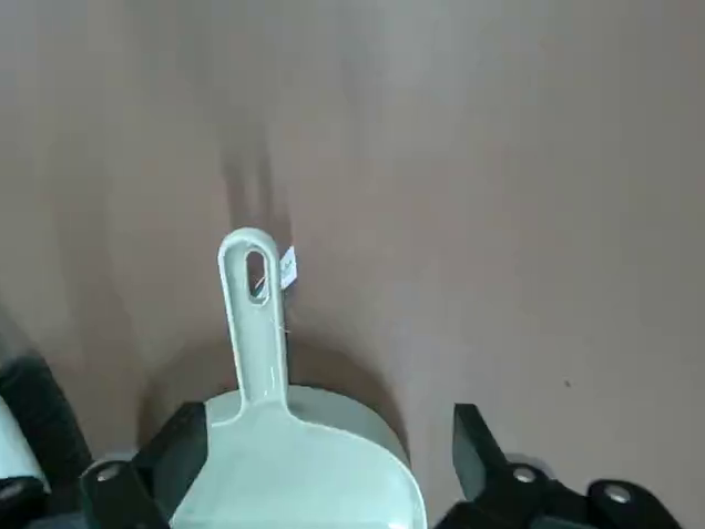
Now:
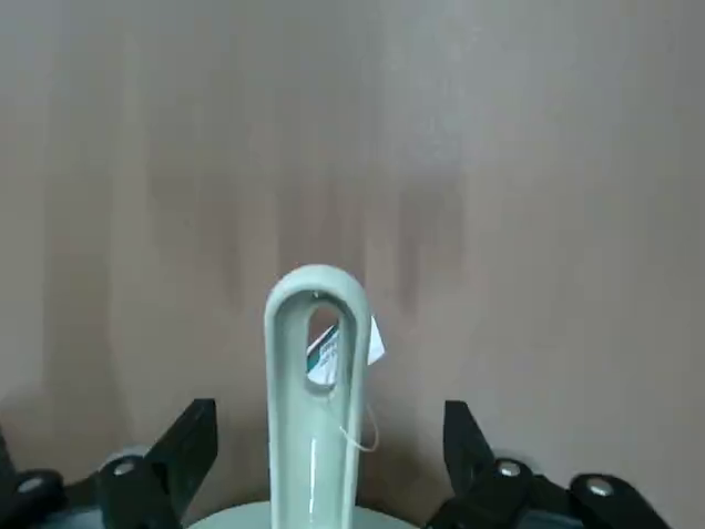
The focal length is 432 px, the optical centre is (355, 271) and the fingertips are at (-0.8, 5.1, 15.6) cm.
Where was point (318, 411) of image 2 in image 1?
[256, 313]
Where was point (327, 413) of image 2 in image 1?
[262, 312]
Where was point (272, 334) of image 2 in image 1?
[223, 270]
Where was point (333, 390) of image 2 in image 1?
[265, 299]
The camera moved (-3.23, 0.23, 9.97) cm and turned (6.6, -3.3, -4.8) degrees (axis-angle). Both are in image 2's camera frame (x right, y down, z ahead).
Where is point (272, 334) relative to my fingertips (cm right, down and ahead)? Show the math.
In image 1: (223, 270)
Lens distortion: small
Without the rotation = (223, 270) rotated by (-6.6, 3.3, 4.8) degrees = (248, 310)
Parallax in x = 248 - 272 = -24 px
Pixels from centre = 248 - 355 = -107 px
Depth = (focal length × move right - pixels from centre × move ahead) / parallax = (432 × (-3.23) - (-107) × 9.97) / (-24) = (-1395.36 - (-1066.79)) / (-24) = -328.57 / (-24) = 13.7 cm
Right of the camera = (x - centre x) × depth / focal length = (272 - 355) × 13.7 / 432 = -2.6 cm
Down from the camera = (y - centre y) × depth / focal length = (334 - 271) × 13.7 / 432 = 2.0 cm
Offset = (right, down, depth) - fingertips = (-2.6, 2.0, 13.7) - (-0.8, 5.1, 15.6) = (-1.8, -3.1, -1.9) cm
Is that point where the fingertips would close? no
